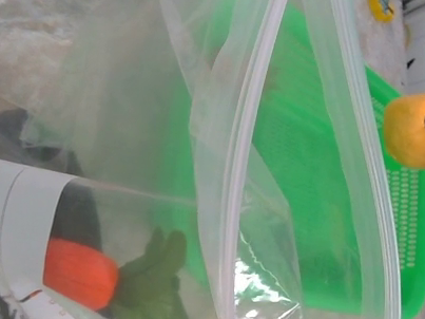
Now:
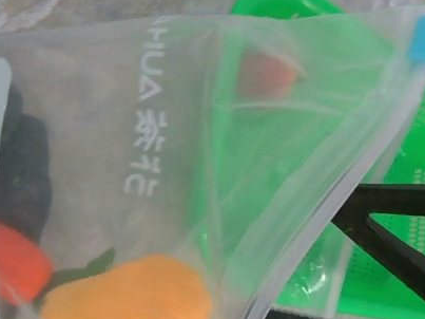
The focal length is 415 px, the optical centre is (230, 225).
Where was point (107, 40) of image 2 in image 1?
[67, 33]
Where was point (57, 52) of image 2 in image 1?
[14, 43]
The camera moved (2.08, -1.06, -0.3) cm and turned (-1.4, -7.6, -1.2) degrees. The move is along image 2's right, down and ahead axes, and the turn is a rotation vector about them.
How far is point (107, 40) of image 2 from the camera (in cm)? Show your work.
In image 1: (67, 33)
Lens distortion: small
Corrected for the turn = (67, 33) rotated by (1.4, 7.6, 1.2) degrees = (130, 26)
Shift in x = 130 - 107 = 23 px
Pixels from centre = 130 - 230 = -100 px
Depth = (focal length × move right - pixels from centre × move ahead) / shift = (415 × 2.08 - (-100) × (-0.3)) / 23 = (863.2 - 30) / 23 = 833.2 / 23 = 36.2 cm
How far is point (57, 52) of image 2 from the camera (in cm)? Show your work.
In image 1: (14, 43)
Lens distortion: small
Corrected for the turn = (14, 43) rotated by (1.4, 7.6, 1.2) degrees = (82, 38)
Shift in x = 82 - 57 = 25 px
Pixels from centre = 82 - 230 = -148 px
Depth = (focal length × move right - pixels from centre × move ahead) / shift = (415 × 2.08 - (-148) × (-0.3)) / 25 = (863.2 - 44.4) / 25 = 818.8 / 25 = 32.8 cm
